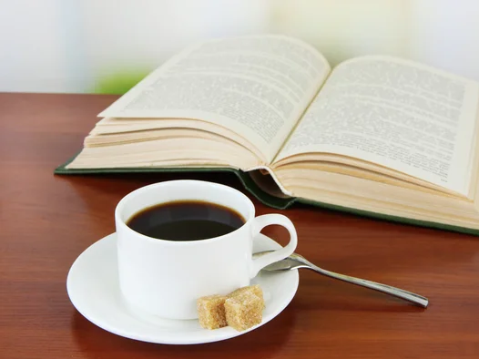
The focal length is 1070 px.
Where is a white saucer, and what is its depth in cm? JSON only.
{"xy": [137, 326], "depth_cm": 57.6}
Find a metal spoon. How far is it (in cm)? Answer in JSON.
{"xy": [372, 285], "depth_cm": 62.8}
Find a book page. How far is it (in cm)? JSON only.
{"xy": [232, 87], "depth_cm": 82.3}
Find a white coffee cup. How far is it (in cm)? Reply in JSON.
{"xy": [189, 261], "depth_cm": 57.4}
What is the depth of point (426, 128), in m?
0.792
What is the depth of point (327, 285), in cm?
64.0
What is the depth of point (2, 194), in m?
0.758
